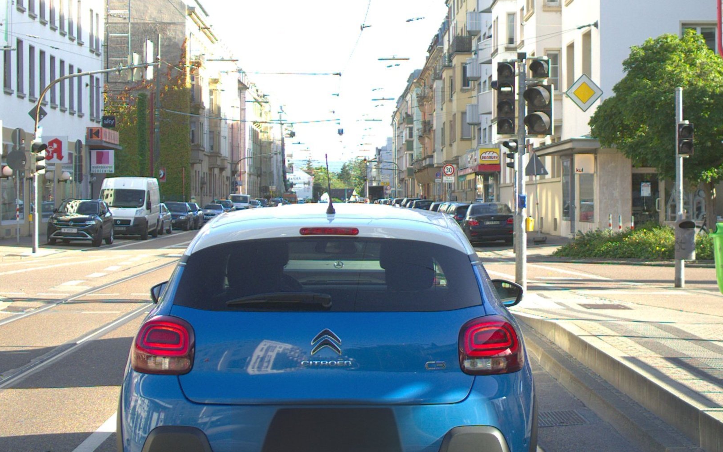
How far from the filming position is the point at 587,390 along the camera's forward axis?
11.5 metres

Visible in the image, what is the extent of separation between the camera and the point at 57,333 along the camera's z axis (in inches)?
683

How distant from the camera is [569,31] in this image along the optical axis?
56.5 meters

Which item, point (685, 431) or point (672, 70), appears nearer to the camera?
point (685, 431)

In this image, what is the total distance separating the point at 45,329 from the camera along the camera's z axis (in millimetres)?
17956

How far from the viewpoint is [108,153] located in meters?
71.1

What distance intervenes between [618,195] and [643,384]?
125 feet

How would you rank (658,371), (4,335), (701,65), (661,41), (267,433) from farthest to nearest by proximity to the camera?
(661,41) → (701,65) → (4,335) → (658,371) → (267,433)

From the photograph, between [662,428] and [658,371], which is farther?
[658,371]

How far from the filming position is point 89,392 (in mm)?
12017

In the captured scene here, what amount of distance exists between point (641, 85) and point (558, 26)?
16872 millimetres

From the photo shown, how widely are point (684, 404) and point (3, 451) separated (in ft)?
13.5

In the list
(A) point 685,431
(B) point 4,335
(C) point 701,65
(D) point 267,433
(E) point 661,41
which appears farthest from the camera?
(E) point 661,41

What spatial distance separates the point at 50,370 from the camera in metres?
13.8

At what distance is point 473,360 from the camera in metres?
5.96

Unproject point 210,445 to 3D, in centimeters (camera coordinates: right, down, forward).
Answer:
(-56, 81, 573)

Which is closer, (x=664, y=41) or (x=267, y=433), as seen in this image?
(x=267, y=433)

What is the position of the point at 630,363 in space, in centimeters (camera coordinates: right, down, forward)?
(196, 99, 1117)

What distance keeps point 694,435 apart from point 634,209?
1565 inches

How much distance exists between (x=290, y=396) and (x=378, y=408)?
34 cm

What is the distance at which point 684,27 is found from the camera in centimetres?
4801

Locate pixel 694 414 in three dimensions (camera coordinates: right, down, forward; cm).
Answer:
(194, 109, 895)

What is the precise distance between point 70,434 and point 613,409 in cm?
368
